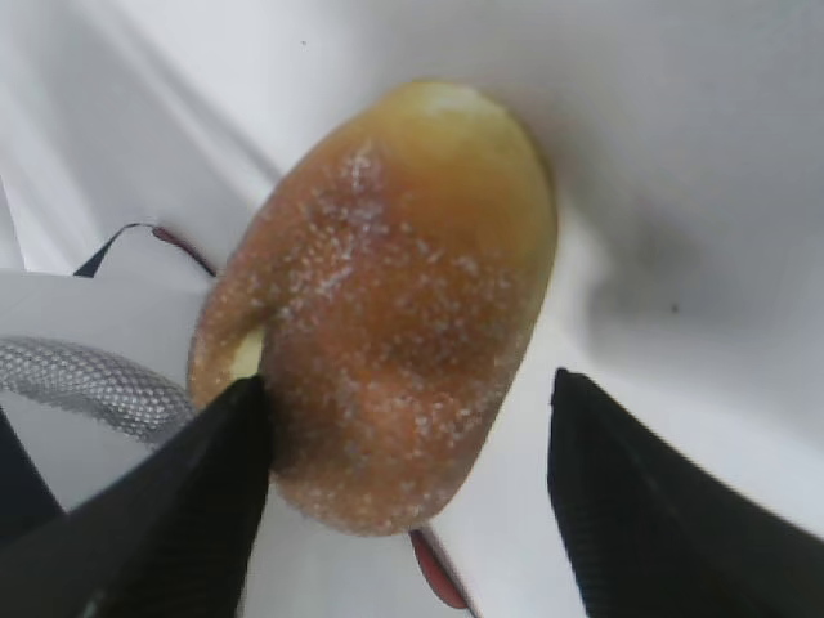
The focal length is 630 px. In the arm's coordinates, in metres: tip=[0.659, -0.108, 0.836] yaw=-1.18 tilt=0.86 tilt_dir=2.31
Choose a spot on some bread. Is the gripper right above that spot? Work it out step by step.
Bread: at (388, 310)
Where the gripper would land: (408, 418)
Gap right in the image: about -0.001 m
Gap up in the image: about 0.029 m
Image right, in the arm's axes = (cos(yaw), sin(yaw)) = (cos(-1.18), sin(-1.18)) = (0.381, -0.925)
Image up, in the arm's axes = (-sin(yaw), cos(yaw)) = (0.925, 0.381)
Move = gap right * image right + gap up * image up = -0.001 * (0.381, -0.925) + 0.029 * (0.925, 0.381) = (0.026, 0.012) m
Target = tip + move = (0.659, -0.108) + (0.026, 0.012) = (0.685, -0.096) m
Distance to move = sqrt(0.026^2 + 0.012^2) = 0.029 m
Lined up (within 0.02 m)? 0.029 >= 0.02, so no
